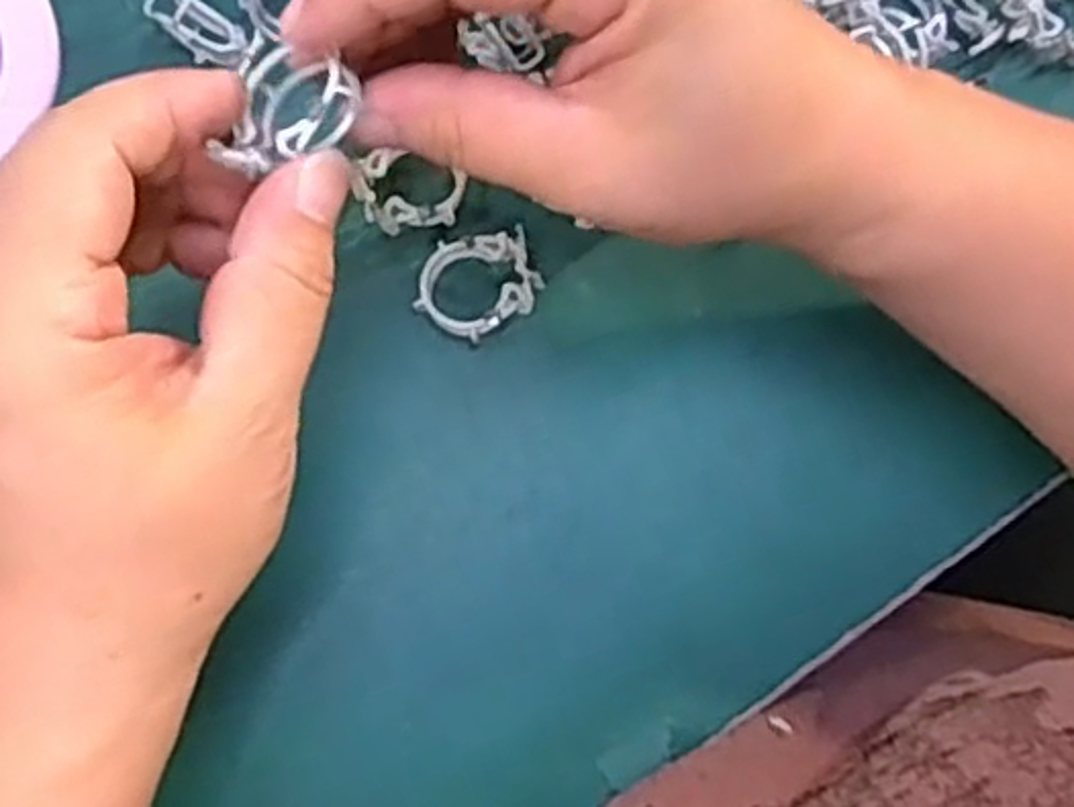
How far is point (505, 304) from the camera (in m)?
0.31
